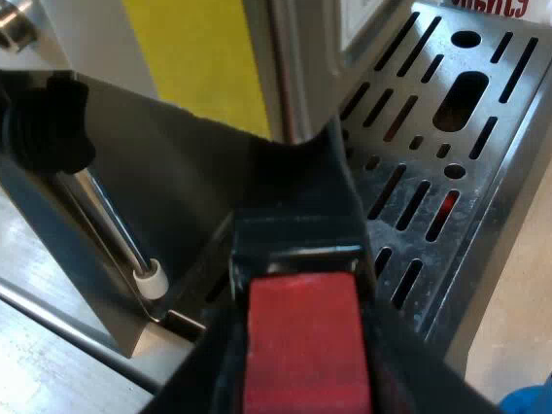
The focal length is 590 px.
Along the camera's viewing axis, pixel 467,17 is 15.6 inches out.
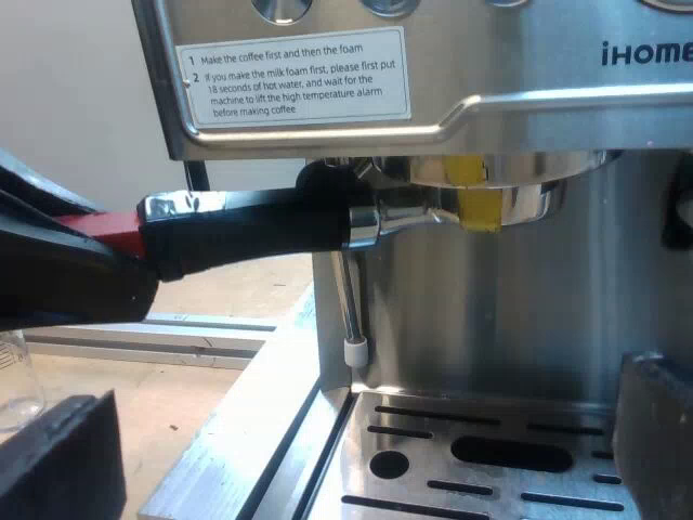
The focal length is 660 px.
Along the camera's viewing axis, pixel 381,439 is 13.2 inches out.
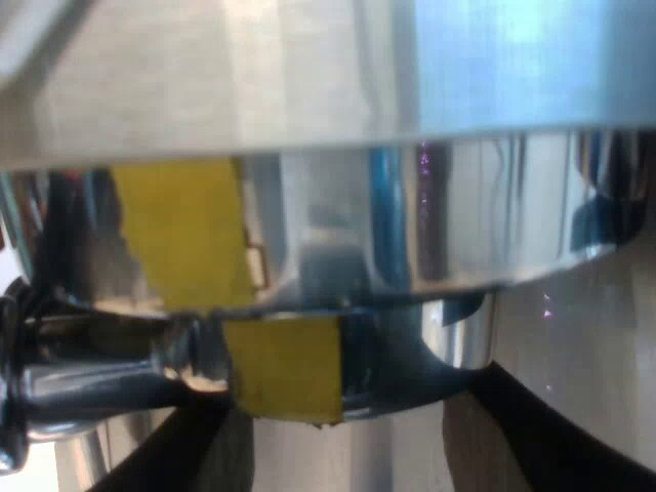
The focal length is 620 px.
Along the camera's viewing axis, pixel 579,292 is 6.5 inches out.
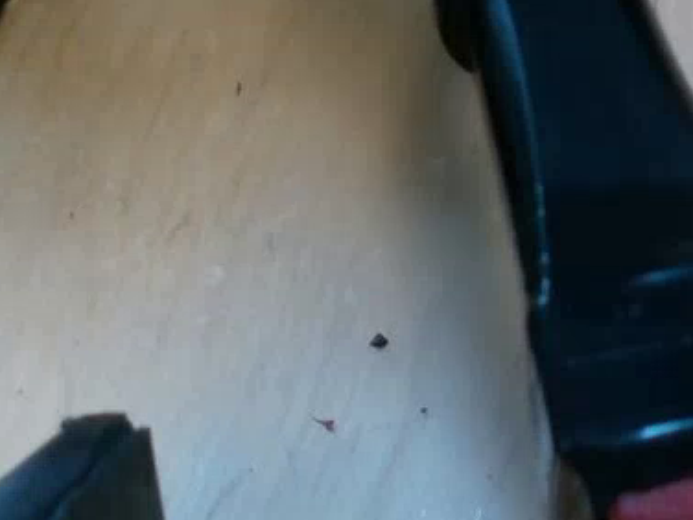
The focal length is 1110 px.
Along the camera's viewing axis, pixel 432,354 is 10.3 inches out.
